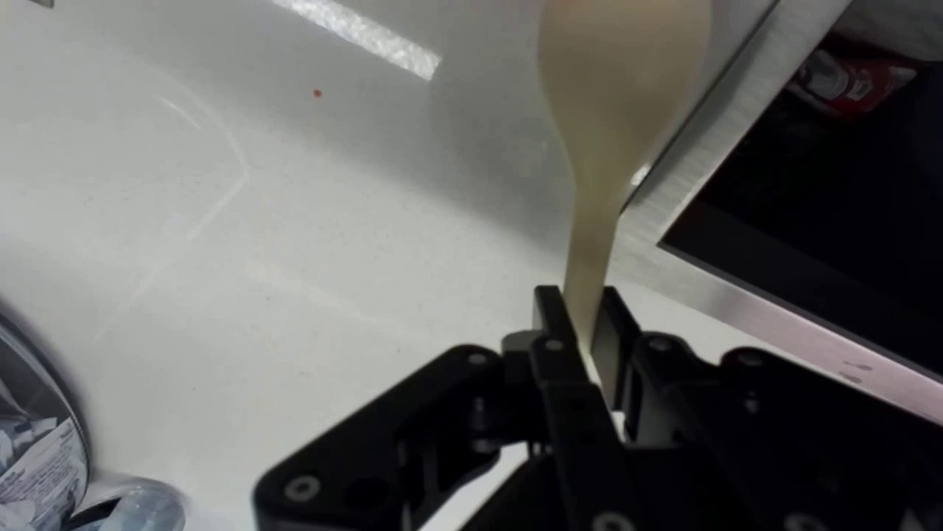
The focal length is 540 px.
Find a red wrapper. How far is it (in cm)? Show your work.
Position in the image: (852, 85)
Edges: (846, 116), (854, 60)
Apparent size = √((854 − 846)² + (116 − 60)²) = 57 px
Physical size ≈ 4.2 cm
Depth = focal length × physical size / apparent size = 540 × 4.2 / 57 = 39.8 cm
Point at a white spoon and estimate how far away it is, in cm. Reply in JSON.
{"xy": [622, 80], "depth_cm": 15.2}
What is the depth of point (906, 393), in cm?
22.4
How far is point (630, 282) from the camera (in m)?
0.202
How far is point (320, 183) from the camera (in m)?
0.187
